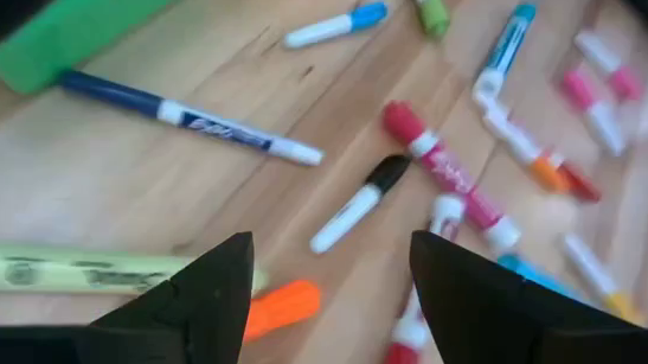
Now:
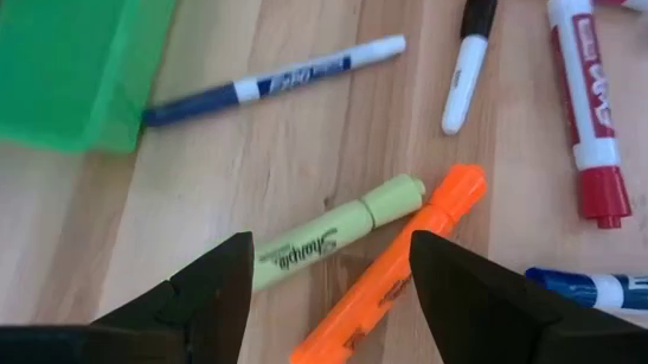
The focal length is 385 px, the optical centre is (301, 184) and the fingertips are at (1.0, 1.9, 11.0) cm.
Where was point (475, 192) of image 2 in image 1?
[305, 311]
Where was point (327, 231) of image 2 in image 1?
[155, 272]
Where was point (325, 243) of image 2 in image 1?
[145, 282]
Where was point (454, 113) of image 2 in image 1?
[326, 236]
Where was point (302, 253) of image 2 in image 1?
[119, 279]
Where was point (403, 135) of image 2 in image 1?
[276, 230]
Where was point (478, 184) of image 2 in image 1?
[311, 305]
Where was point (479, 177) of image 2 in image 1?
[315, 300]
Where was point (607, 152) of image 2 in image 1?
[416, 335]
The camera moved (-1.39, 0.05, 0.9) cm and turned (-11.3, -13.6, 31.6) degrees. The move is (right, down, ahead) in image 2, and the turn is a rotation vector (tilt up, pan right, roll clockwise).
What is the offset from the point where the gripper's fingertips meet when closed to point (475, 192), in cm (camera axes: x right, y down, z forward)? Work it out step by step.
Match in image 1: (305, 311)
Lens distortion: small
With the camera's turn undone = (305, 311) rotated by (11.3, 13.6, -31.6) degrees = (439, 193)
Shift in x = 439 - 475 = -36 px
Pixels from centre = 439 - 301 = 138 px
Depth = (focal length * move right - pixels from centre * move ahead) / shift = (385 * (-1.39) - 138 * 0.9) / (-36) = (-535.15 - 124.2) / (-36) = -659.35 / (-36) = 18.3 cm
Right of the camera = (x - centre x) * depth / focal length = (475 - 301) * 18.3 / 385 = 8.3 cm
Down from the camera = (y - centre y) * depth / focal length = (192 - 184) * 18.3 / 385 = 0.4 cm
Offset = (right, down, depth) - fingertips = (8.3, 0.4, 18.3) - (1.0, 1.9, 11.0) = (7.3, -1.5, 7.3) cm
Between the fingers? no
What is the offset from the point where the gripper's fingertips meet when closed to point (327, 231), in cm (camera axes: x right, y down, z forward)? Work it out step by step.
Match in image 1: (155, 272)
Lens distortion: small
With the camera's turn undone = (155, 272) rotated by (11.3, 13.6, -31.6) degrees = (294, 230)
Shift in x = 294 - 327 = -33 px
Pixels from centre = 294 - 301 = -7 px
Depth = (focal length * move right - pixels from centre * move ahead) / shift = (385 * (-1.39) - (-7) * 0.9) / (-33) = (-535.15 - (-6.3)) / (-33) = -528.85 / (-33) = 16.0 cm
Right of the camera = (x - centre x) * depth / focal length = (327 - 301) * 16.0 / 385 = 1.1 cm
Down from the camera = (y - centre y) * depth / focal length = (231 - 184) * 16.0 / 385 = 2.0 cm
Offset = (right, down, depth) - fingertips = (1.1, 2.0, 16.0) - (1.0, 1.9, 11.0) = (0.1, 0.1, 5.0) cm
Between the fingers? no
